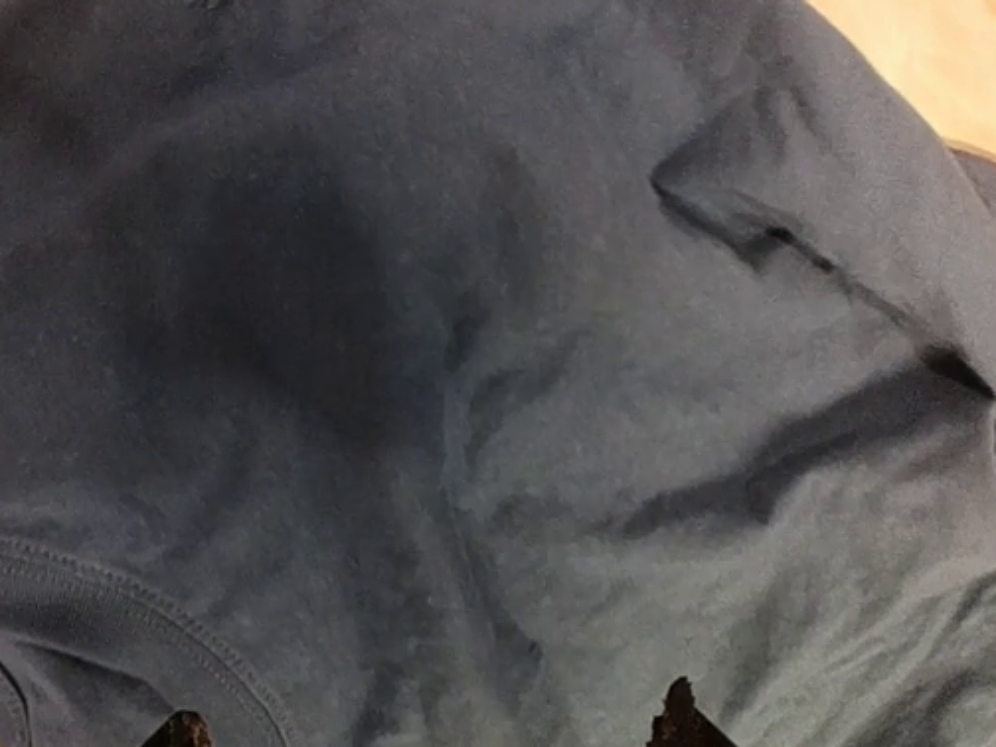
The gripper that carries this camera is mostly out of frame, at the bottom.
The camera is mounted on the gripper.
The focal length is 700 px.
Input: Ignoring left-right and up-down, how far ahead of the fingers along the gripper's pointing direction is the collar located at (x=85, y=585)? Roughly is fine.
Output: Around 4 cm.
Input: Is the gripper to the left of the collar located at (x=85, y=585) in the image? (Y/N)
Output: N.
